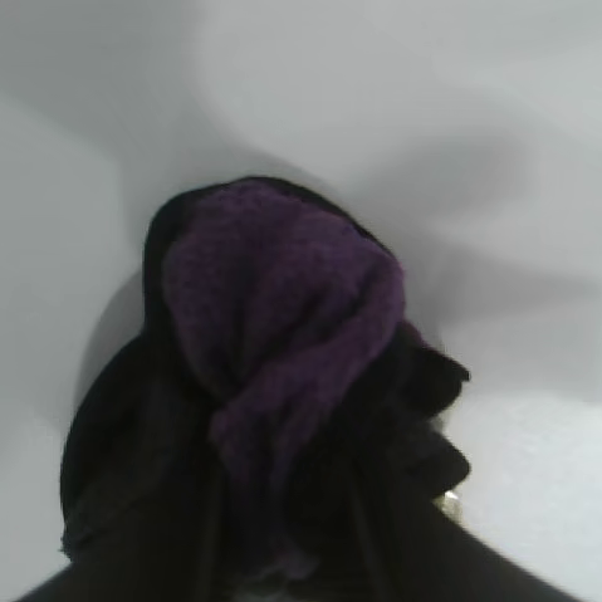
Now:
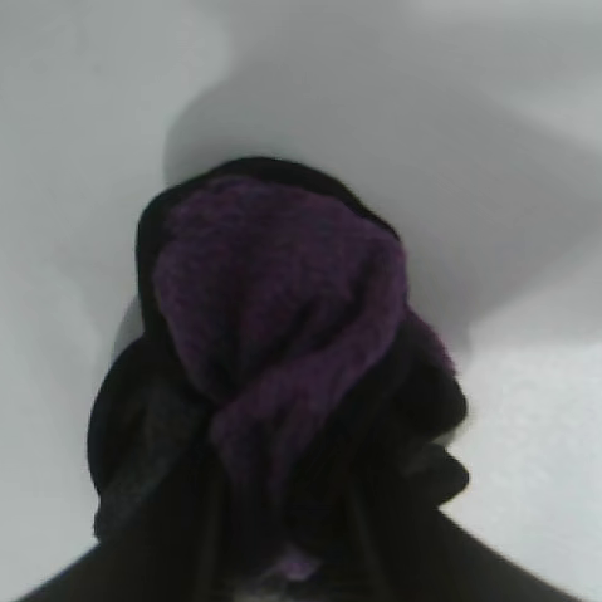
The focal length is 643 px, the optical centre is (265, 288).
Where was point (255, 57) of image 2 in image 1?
out of view
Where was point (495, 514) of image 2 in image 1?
out of view
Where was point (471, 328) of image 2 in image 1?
hidden
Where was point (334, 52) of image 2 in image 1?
[9, 321]
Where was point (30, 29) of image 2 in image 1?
out of view
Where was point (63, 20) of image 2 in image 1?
out of view
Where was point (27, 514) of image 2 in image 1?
out of view
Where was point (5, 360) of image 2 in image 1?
out of view
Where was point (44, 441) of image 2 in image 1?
out of view
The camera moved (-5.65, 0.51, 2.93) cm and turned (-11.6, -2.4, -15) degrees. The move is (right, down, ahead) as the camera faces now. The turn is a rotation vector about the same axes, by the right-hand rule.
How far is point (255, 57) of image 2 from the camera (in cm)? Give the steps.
Same point in image 1: out of view, so can't triangulate
Depth ≈ 11.1 cm
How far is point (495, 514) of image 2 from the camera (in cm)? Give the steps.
Same point in image 1: out of view, so can't triangulate
Depth ≈ 13.2 cm
